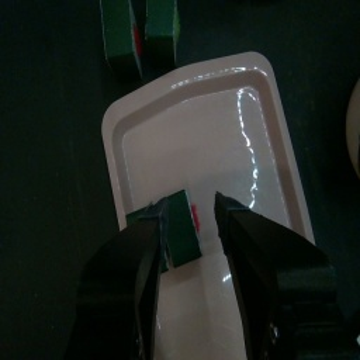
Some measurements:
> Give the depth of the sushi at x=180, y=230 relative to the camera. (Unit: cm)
approx. 16 cm
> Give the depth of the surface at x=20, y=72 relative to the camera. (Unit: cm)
approx. 19 cm
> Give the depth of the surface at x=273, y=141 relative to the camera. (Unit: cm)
approx. 19 cm
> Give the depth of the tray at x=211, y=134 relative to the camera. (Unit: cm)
approx. 19 cm
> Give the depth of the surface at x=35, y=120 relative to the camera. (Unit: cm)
approx. 19 cm
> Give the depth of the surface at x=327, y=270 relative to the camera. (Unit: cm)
approx. 7 cm
